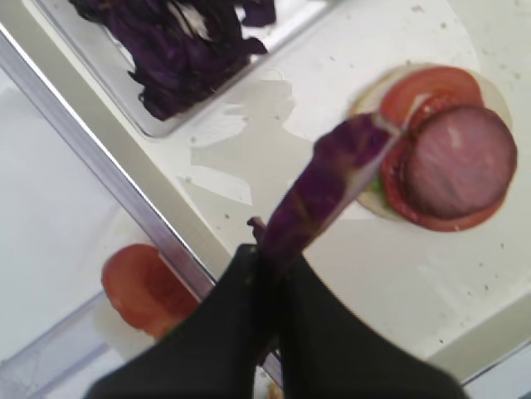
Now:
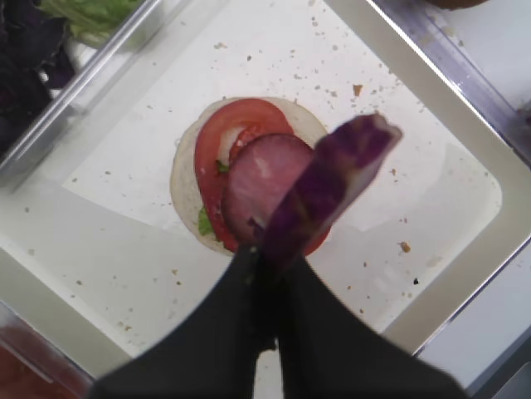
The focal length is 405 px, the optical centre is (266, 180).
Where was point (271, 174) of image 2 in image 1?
[462, 145]
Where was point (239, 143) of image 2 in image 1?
[426, 109]
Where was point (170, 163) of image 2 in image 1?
[339, 118]
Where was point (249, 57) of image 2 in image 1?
[443, 25]
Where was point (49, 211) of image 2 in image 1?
[215, 145]
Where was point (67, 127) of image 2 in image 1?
[250, 66]
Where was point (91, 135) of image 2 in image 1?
[271, 77]
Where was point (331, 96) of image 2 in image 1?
[515, 77]
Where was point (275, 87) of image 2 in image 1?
[461, 59]
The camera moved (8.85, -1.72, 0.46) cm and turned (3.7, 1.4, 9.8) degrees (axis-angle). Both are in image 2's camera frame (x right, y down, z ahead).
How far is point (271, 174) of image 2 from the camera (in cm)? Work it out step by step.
Same point in image 1: (462, 145)
Lens distortion: small
Corrected for the turn = (462, 145) rotated by (-3.7, -1.4, -9.8) degrees = (442, 140)
Shift in x = 442 − 271 = 171 px
Pixels from centre = 442 − 266 = 176 px
Depth = (focal length × move right − pixels from centre × move ahead) ÷ shift = (405 × 8.85 − 176 × 0.46) ÷ 171 = (3584.25 − 80.96) ÷ 171 = 3503.29 ÷ 171 = 20.5 cm
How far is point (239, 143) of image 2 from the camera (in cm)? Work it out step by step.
Same point in image 1: (426, 109)
Lens distortion: small
Corrected for the turn = (426, 109) rotated by (-3.7, -1.4, -9.8) degrees = (401, 111)
Shift in x = 401 − 239 = 162 px
Pixels from centre = 401 − 266 = 135 px
Depth = (focal length × move right − pixels from centre × move ahead) ÷ shift = (405 × 8.85 − 135 × 0.46) ÷ 162 = (3584.25 − 62.1) ÷ 162 = 3522.15 ÷ 162 = 21.7 cm
